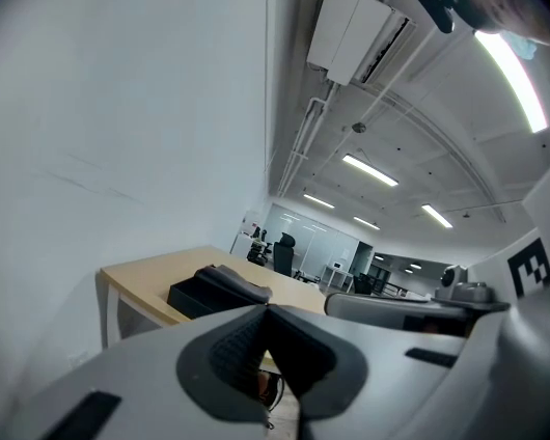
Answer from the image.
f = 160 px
Question: Could you estimate how far pixel (197, 307) is from the camera? Answer in a sentence.
Answer: The estimated depth of pixel (197, 307) from the camera is 0.31 metres.

Question: If I'm looking through this camera, how far away is pixel (124, 189)? Answer in a sentence.
Answer: Measured from the camera, pixel (124, 189) is 0.33 metres away.

Question: What's the distance from my viewpoint to pixel (237, 350)? Answer in a sentence.
Answer: Pixel (237, 350) lies at roughly 0.07 metres from the camera.

Question: From where this photo was taken, how far away is pixel (267, 214)? Answer in a sentence.
Answer: Pixel (267, 214) lies at roughly 4.57 metres from the camera.

Question: I'd like the distance from the camera to pixel (397, 212). Answer in a sentence.
Answer: The range from the camera to pixel (397, 212) is 4.33 metres.

Question: Along the viewing direction, how far away is pixel (358, 251)? Answer in a sentence.
Answer: Along the camera's viewing axis, pixel (358, 251) is 4.71 metres out.

Question: Looking at this photo, what's the depth of pixel (292, 227)? Answer in a sentence.
Answer: The distance between the lens and pixel (292, 227) is 4.60 metres.

